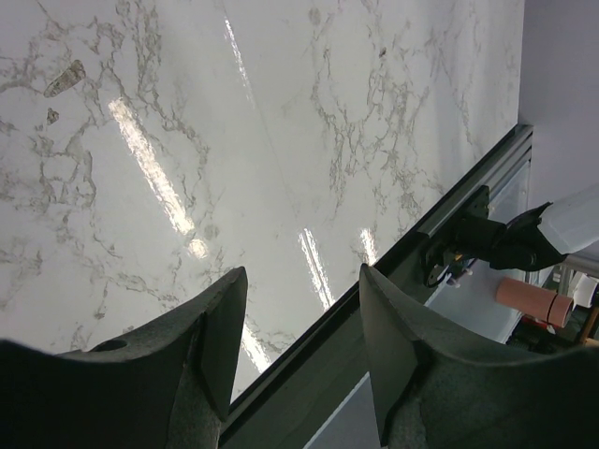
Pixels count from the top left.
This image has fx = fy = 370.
Find which of the surface at 492,231 and the surface at 274,196 lies farther from the camera. The surface at 492,231 is the farther one.
Find which of the surface at 341,296 and the surface at 343,51 lies farther from the camera. The surface at 341,296 is the farther one.
Find which of the surface at 375,229 and the surface at 105,214 lies farther from the camera. The surface at 375,229 is the farther one.
